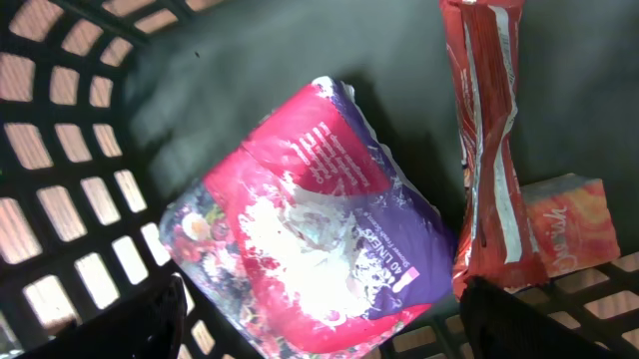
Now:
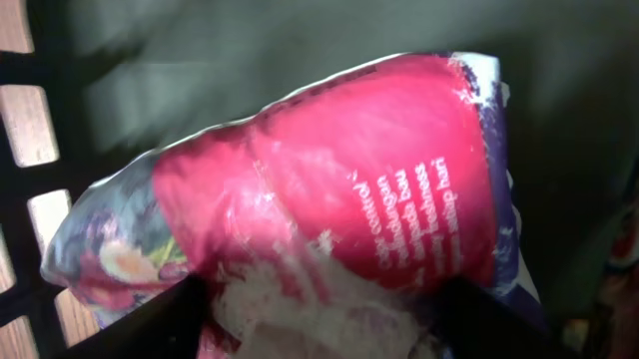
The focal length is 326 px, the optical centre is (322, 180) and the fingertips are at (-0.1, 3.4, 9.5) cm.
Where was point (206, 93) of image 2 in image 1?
[214, 145]
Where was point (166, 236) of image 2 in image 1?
[212, 204]
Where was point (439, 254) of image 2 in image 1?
[345, 168]
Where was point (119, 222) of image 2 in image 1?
[190, 205]
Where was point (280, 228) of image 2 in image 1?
[265, 178]
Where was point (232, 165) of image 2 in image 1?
[237, 158]
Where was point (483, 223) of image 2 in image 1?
[356, 144]
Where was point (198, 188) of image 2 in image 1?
[225, 175]
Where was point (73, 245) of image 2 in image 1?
[170, 225]
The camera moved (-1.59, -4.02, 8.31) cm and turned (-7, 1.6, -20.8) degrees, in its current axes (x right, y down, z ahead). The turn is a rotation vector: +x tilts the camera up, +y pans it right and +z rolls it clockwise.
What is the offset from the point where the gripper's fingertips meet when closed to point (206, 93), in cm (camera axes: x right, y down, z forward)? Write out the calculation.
Match in image 1: (214, 145)
Lens distortion: small
Corrected for the turn = (214, 145) rotated by (7, -1.6, 20.8) degrees = (228, 65)
Disparity in y = 65 - 93 = -28 px
Pixels from centre = 65 - 180 = -115 px
Depth = (focal length · move down - pixels from centre · move ahead) / disparity = (326 · (-4.02) - (-115) · 8.31) / (-28) = (-1310.52 - (-955.65)) / (-28) = -354.87 / (-28) = 12.7 cm
Right of the camera = (x - centre x) · depth / focal length = (206 - 322) · 12.7 / 326 = -4.5 cm
Down from the camera = (y - centre y) · depth / focal length = (93 - 180) · 12.7 / 326 = -3.4 cm
Offset = (right, down, depth) - fingertips = (-4.5, -3.4, 12.7) - (-0.1, 3.4, 9.5) = (-4.4, -6.8, 3.2) cm
Between the fingers? no
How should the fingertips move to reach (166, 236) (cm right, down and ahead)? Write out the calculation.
Match in image 1: (212, 204)
Lens distortion: small
Corrected for the turn = (212, 204) rotated by (7, -1.6, 20.8) degrees = (207, 122)
Disparity in y = 122 - 236 = -114 px
Pixels from centre = 122 - 180 = -58 px
Depth = (focal length · move down - pixels from centre · move ahead) / disparity = (326 · (-4.02) - (-58) · 8.31) / (-114) = (-1310.52 - (-481.98)) / (-114) = -828.54 / (-114) = 7.3 cm
Right of the camera = (x - centre x) · depth / focal length = (166 - 322) · 7.3 / 326 = -3.5 cm
Down from the camera = (y - centre y) · depth / focal length = (236 - 180) · 7.3 / 326 = 1.3 cm
Offset = (right, down, depth) - fingertips = (-3.5, 1.3, 7.3) - (-0.1, 3.4, 9.5) = (-3.4, -2.1, -2.2) cm
Between the fingers? no
